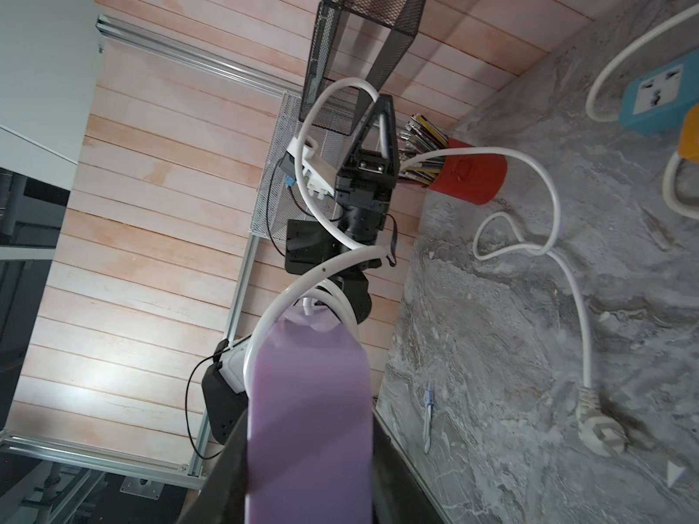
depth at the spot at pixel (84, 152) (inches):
27
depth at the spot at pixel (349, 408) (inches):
3
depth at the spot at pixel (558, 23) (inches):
20
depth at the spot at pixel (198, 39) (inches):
26
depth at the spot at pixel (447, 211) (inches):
28
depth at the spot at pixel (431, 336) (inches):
26
